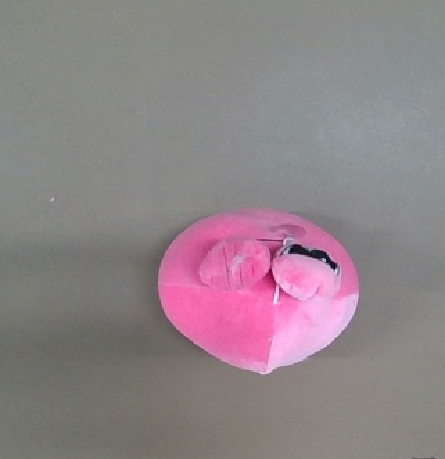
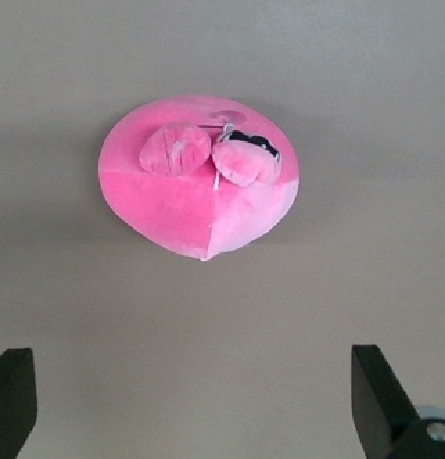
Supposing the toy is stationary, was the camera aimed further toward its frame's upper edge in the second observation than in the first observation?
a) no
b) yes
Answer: a
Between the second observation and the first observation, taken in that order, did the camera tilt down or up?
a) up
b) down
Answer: a
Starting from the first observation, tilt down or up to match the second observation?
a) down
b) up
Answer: a
